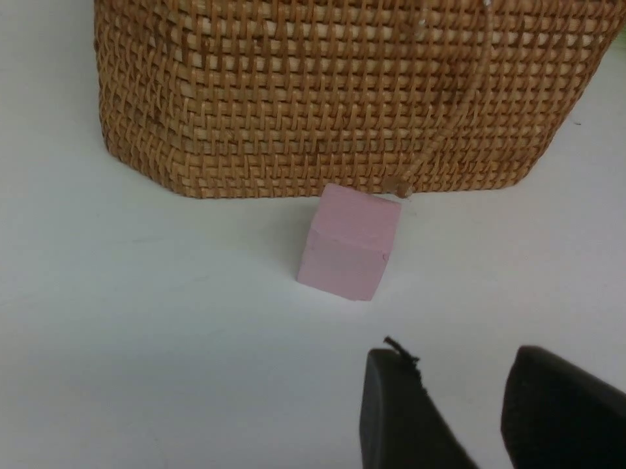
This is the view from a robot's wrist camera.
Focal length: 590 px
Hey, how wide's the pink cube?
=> 1.3 inches
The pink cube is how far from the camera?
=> 9.6 inches
